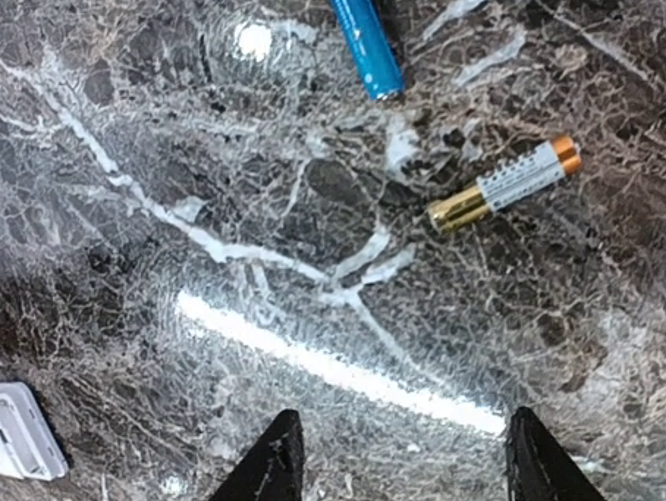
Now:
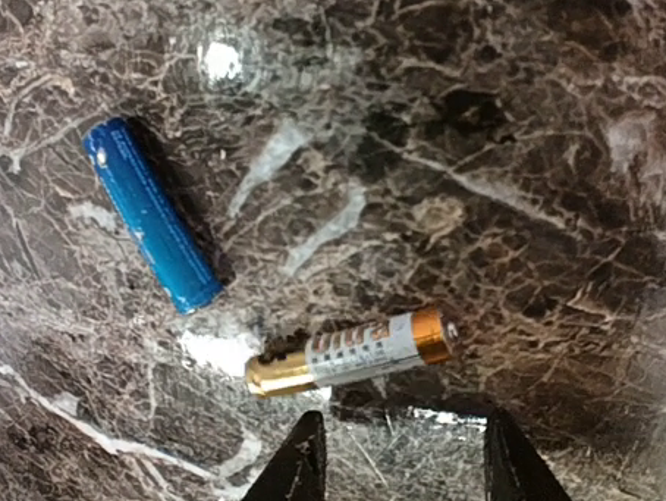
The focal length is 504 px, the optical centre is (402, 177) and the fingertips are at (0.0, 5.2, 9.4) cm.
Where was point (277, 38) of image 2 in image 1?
out of view
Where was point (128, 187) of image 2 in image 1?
[354, 1]
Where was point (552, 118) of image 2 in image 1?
[645, 11]
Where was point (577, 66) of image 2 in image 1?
out of view
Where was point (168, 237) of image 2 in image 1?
[379, 39]
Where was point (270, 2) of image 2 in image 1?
out of view
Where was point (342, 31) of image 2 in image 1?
out of view
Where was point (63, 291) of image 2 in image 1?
[235, 95]
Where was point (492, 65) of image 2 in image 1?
out of view
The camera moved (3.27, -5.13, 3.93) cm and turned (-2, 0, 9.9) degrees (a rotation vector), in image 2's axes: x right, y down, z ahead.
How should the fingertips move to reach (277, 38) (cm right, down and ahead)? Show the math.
Match in image 1: out of view, so can't triangulate
Depth: about 8.7 cm
Right of the camera: about -2.3 cm
Down from the camera: about -2.5 cm
From the fingertips = (right, down, depth) - fingertips = (-2.3, -2.5, 8.7) - (0.0, 5.2, 9.4) = (-2.3, -7.7, -0.7) cm
Would the fingertips close on that exact spot? no
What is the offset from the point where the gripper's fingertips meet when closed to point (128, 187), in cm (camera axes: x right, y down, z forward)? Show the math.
Match in image 1: (354, 1)
Lens distortion: too large to triangulate
Depth: about 8.8 cm
Right of the camera: about -5.4 cm
Down from the camera: about 0.2 cm
From the fingertips = (right, down, depth) - fingertips = (-5.4, 0.2, 8.8) - (0.0, 5.2, 9.4) = (-5.4, -5.0, -0.6) cm
Would the fingertips close on that exact spot? no
